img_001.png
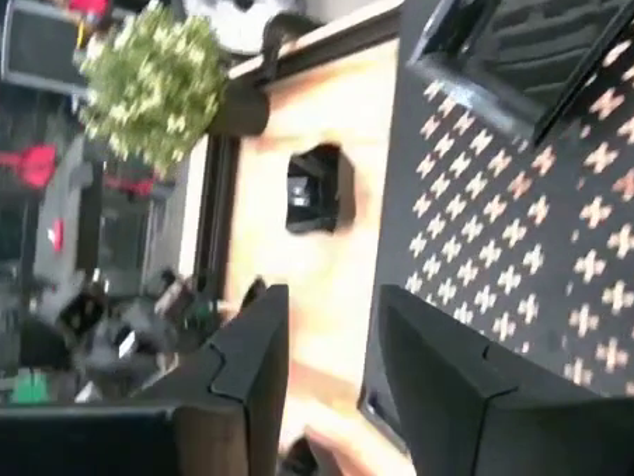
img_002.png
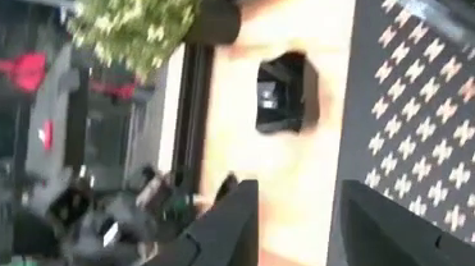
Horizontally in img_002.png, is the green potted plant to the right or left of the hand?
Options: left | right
left
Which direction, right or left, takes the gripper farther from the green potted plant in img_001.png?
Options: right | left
right
